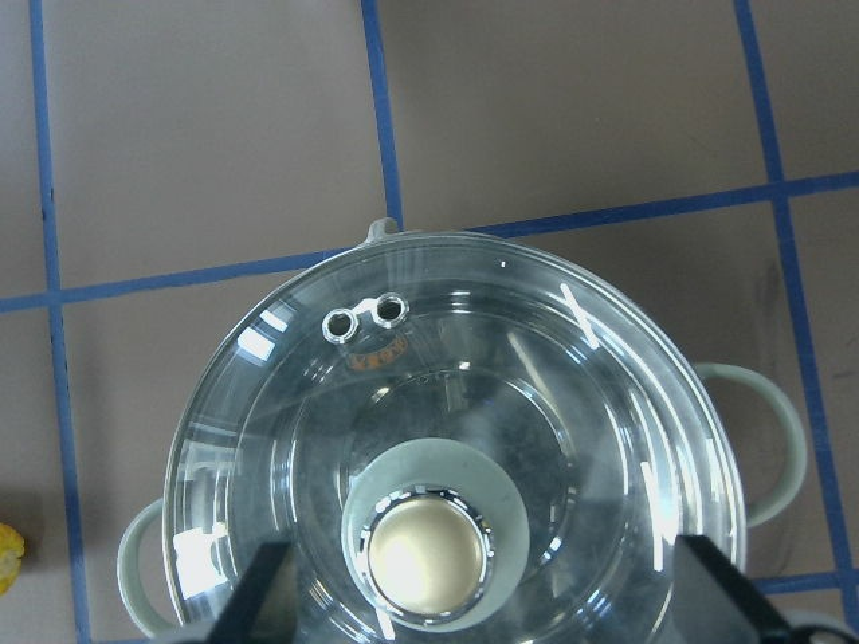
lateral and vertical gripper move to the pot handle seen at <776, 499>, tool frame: 5 inches right / 1 inch down
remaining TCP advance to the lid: 3 inches
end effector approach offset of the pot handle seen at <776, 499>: 4 inches
